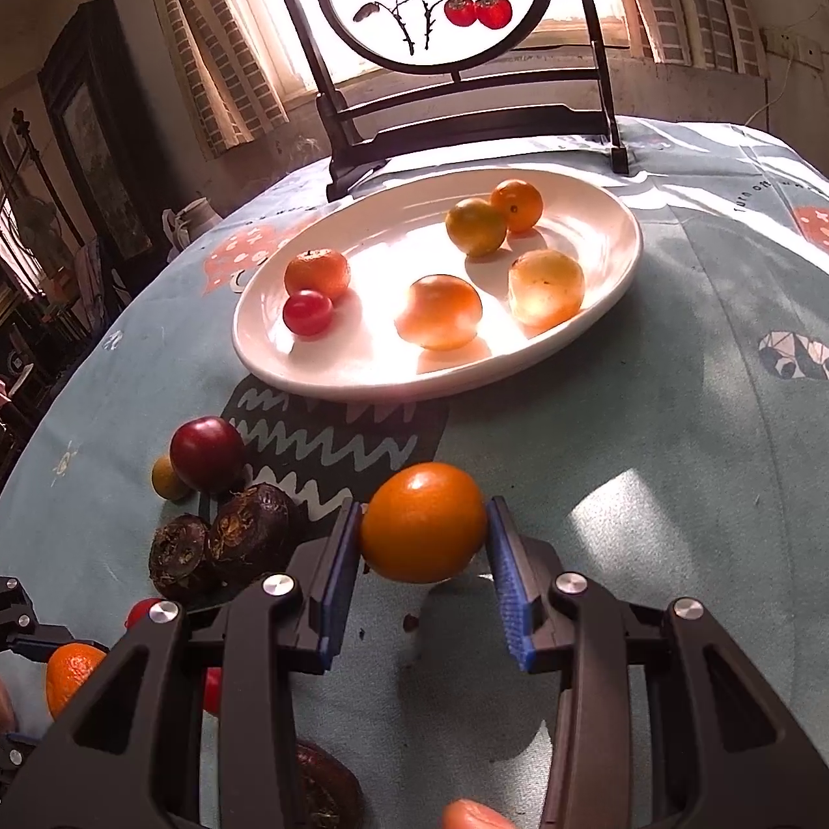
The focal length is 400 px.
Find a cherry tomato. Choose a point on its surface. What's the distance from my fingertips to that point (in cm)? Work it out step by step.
Where the fingertips would meet: pixel (430, 518), depth ≈ 12.9 cm
Cherry tomato: pixel (307, 312), depth ≈ 22.3 cm
Ahead = object depth - fingertip depth = 22.3 - 12.9 = 9.4 cm
Right of the fingertips ≈ -7.1 cm
Down from the fingertips ≈ -9.2 cm
Total distance = √(ahead² + right² + down²) = √(9.4² + (-7.1)² + (-9.2)²) = 14.9 cm
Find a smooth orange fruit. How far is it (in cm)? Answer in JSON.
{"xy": [423, 522], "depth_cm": 10.2}
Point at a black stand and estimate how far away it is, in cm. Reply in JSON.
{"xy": [464, 122], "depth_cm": 39.7}
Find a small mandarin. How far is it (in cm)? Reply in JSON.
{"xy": [318, 273], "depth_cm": 23.6}
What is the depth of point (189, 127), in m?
1.03
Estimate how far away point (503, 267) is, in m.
0.23
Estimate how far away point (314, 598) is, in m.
0.07
